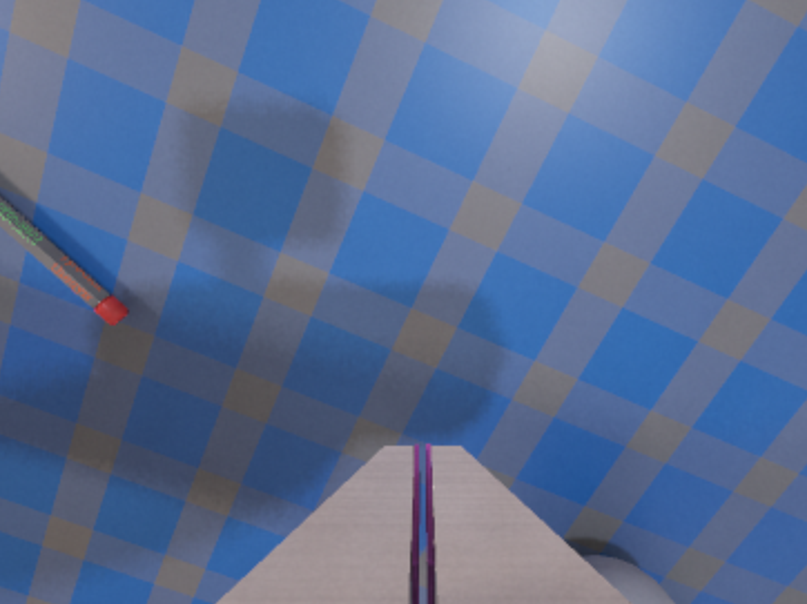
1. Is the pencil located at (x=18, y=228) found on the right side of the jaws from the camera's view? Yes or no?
No.
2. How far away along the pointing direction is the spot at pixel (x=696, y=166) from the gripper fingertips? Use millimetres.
Approx. 127 mm.
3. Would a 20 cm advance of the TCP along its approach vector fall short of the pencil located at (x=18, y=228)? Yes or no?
No.
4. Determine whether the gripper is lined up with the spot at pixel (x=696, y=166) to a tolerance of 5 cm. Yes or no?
No.
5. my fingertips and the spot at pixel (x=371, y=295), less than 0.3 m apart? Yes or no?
Yes.
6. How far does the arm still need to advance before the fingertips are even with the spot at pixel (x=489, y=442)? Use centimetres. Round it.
Still 13 cm.
